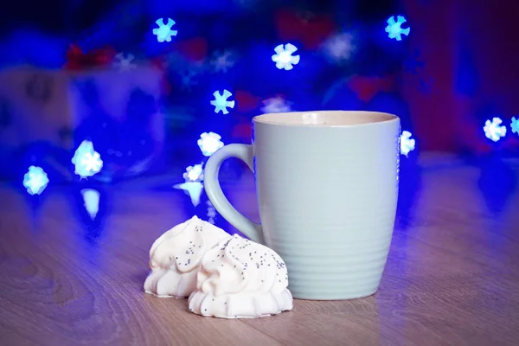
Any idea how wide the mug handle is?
That'd be about 3.2 cm.
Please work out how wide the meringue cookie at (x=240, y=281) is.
The meringue cookie at (x=240, y=281): about 5.0 cm.
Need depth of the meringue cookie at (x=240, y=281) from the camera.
74.5 cm or so.
